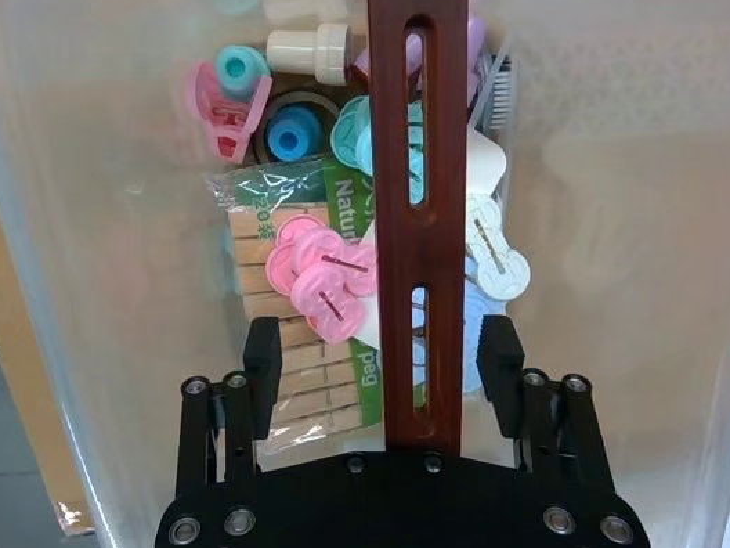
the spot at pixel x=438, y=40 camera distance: 4.4 in
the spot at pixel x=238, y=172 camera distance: 9.9 in
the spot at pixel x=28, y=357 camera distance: 12.3 in
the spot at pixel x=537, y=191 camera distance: 11.3 in
